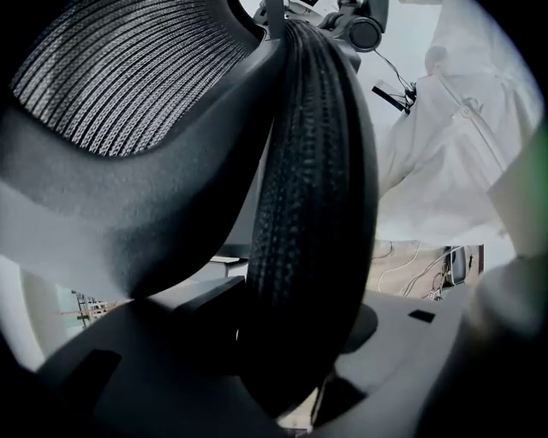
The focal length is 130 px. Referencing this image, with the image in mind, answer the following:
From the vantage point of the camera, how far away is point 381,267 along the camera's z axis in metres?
0.772
